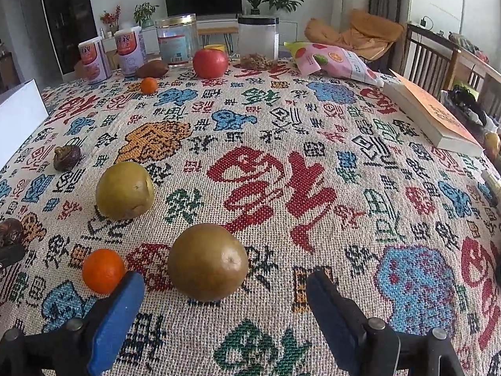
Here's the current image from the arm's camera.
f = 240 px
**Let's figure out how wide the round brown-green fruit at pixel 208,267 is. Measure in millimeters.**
Around 45 millimeters

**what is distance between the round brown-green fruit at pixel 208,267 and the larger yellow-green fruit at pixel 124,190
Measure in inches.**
Around 3.7 inches

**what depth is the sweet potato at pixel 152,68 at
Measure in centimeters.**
Around 42.4 centimeters

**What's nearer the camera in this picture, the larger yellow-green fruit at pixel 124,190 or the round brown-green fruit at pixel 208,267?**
The round brown-green fruit

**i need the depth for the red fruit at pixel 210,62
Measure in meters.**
Around 0.381 meters

